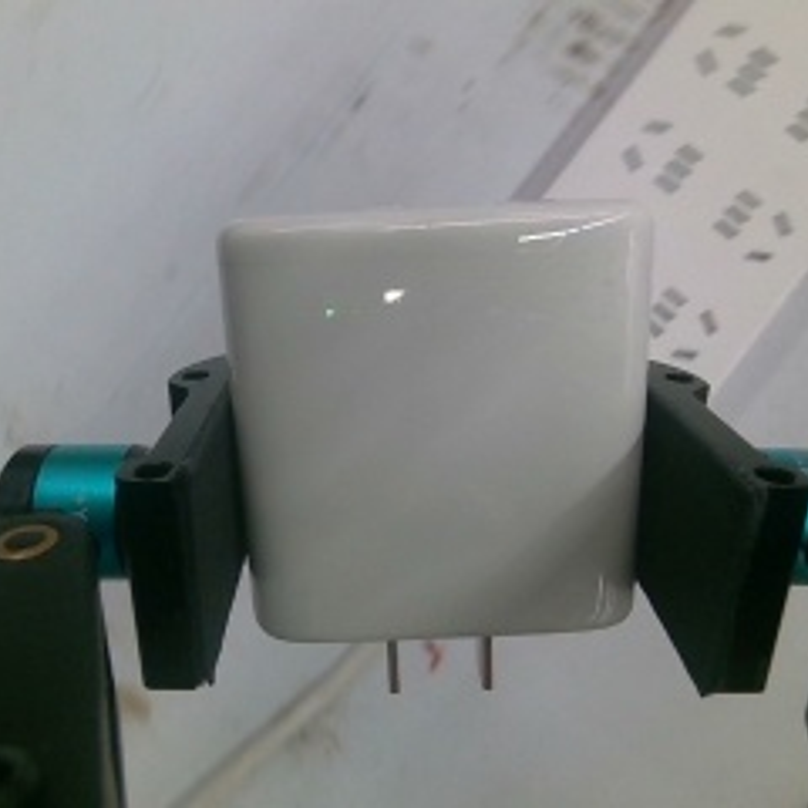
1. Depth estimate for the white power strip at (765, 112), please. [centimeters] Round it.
Roughly 25 centimeters.
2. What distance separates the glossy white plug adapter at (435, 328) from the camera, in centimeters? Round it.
Depth: 8 centimeters.
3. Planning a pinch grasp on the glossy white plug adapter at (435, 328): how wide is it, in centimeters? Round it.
That'd be about 5 centimeters.
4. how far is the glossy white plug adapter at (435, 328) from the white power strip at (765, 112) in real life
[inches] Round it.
About 9 inches.
